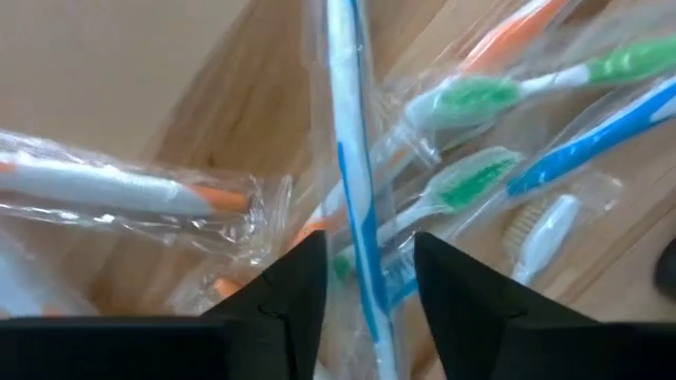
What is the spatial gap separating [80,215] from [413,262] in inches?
4.05

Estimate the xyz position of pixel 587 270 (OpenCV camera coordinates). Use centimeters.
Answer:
(11.3, 3.6, 15.5)

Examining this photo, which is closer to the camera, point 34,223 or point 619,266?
point 34,223

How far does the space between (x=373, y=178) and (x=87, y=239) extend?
89 mm

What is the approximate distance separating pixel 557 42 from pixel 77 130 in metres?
0.148

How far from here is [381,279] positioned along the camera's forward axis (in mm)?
95

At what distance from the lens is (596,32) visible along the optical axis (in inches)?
4.49

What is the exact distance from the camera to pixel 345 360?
0.136 meters

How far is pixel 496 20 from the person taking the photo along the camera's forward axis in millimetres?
105

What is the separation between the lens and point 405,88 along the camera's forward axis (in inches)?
4.31

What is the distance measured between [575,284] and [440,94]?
0.125 metres

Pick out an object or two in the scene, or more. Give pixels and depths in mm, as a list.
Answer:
- blue-and-white toothbrush (354, 201): 93 mm

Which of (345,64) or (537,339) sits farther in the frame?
(345,64)

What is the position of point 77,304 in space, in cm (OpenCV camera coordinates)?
(-8.2, 3.5, 10.5)

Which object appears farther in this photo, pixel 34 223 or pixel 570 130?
pixel 570 130

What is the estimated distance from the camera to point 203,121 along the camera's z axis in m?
0.102

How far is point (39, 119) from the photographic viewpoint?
94 millimetres

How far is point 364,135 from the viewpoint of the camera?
0.298 feet
